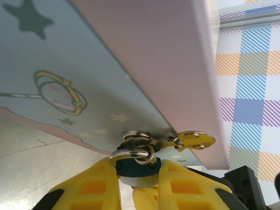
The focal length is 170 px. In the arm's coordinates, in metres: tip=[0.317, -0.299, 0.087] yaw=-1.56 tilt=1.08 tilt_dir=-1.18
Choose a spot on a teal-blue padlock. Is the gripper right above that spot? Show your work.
Teal-blue padlock: at (133, 168)
Spot straight below the gripper: (139, 170)
Offset right in the picture ≈ -0.007 m
Offset up in the picture ≈ 0.005 m
Picture right, in the arm's axes = (cos(yaw), sin(yaw)) = (cos(-1.56), sin(-1.56)) = (0.011, -1.000)
Picture up, in the arm's axes = (-sin(yaw), cos(yaw)) = (1.000, 0.011)
Move = offset right × picture right + offset up × picture up = -0.007 × (0.011, -1.000) + 0.005 × (1.000, 0.011) = (0.005, 0.007) m
New position = tip + move = (0.317, -0.299) + (0.005, 0.007) = (0.322, -0.292) m
Distance to move = √(0.005² + 0.007²) = 0.009 m
Lined up (within 0.02 m)? 0.009 < 0.02, so yes
